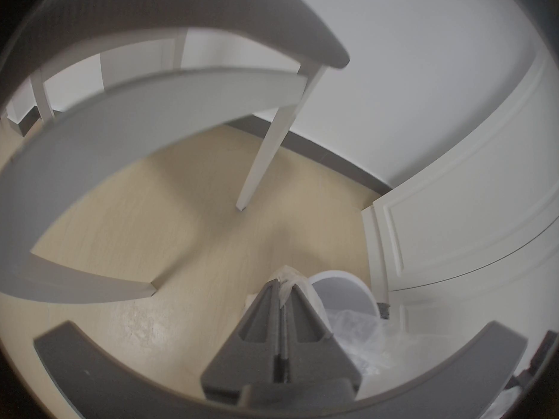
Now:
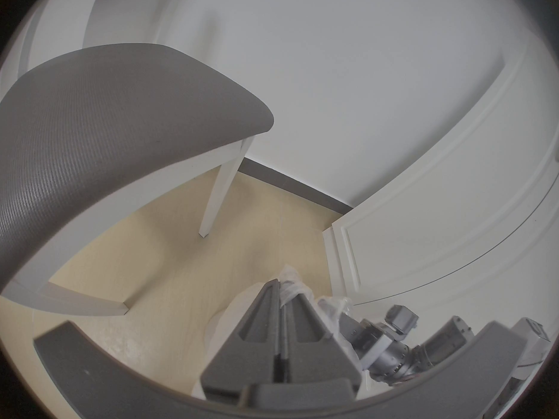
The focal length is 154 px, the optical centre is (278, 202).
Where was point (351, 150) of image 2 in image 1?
[396, 123]
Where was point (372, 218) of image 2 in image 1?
[419, 197]
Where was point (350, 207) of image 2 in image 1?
[389, 188]
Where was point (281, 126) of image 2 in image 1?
[323, 93]
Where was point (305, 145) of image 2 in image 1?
[348, 115]
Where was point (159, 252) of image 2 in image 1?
[193, 226]
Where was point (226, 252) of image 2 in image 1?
[265, 227]
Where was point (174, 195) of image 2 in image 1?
[208, 166]
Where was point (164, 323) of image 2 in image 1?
[196, 304]
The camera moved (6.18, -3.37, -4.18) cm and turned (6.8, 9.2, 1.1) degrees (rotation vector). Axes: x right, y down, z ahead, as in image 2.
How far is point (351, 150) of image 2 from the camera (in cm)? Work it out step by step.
In image 1: (396, 123)
Lens distortion: too large to triangulate
Estimated depth ≈ 66.0 cm
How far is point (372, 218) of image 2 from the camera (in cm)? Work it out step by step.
In image 1: (419, 197)
Lens distortion: too large to triangulate
Estimated depth ≈ 56.7 cm
